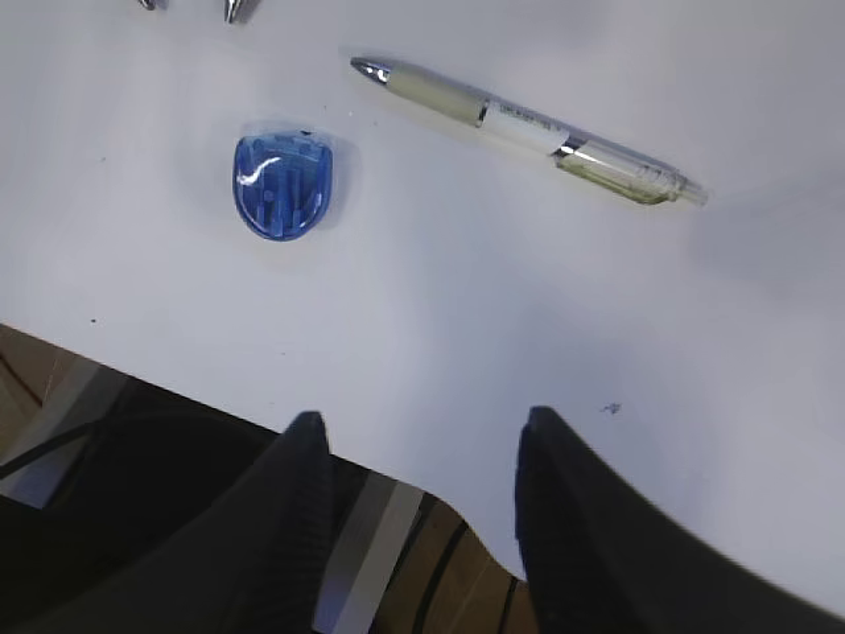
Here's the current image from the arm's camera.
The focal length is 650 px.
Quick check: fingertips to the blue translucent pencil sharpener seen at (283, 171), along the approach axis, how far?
Something like 15.2 centimetres.
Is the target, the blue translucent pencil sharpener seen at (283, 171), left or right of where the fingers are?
Confirmed: left.
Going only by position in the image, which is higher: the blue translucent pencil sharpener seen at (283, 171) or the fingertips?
The blue translucent pencil sharpener seen at (283, 171) is higher in the image.
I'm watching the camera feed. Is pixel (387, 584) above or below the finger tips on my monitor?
In the picture, pixel (387, 584) is below the finger tips.
